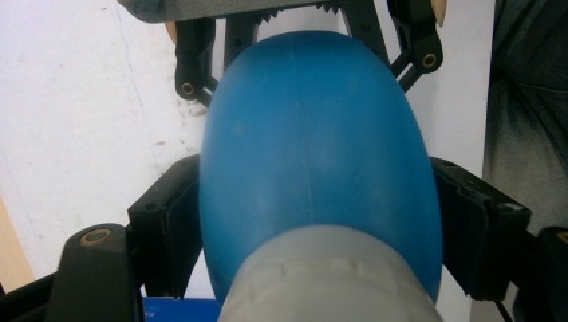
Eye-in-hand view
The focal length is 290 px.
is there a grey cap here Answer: Yep
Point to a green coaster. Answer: Can't see any green coaster
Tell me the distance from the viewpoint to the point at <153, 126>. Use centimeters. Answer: About 27.8 cm
